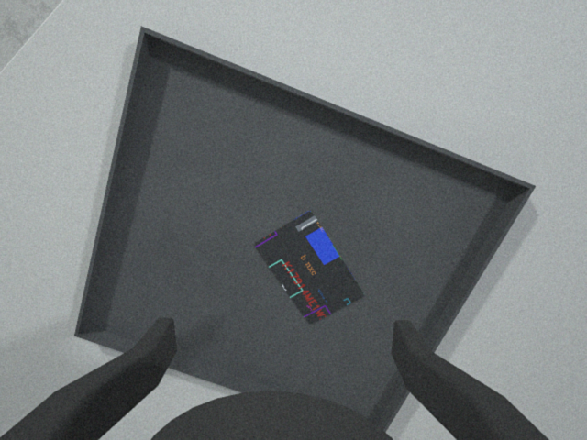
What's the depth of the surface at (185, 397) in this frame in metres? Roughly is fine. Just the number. 0.32
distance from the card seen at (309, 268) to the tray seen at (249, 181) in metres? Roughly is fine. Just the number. 0.08
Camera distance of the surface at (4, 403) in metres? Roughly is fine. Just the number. 0.33
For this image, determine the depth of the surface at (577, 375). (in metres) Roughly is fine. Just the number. 0.29
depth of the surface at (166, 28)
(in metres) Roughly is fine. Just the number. 0.23
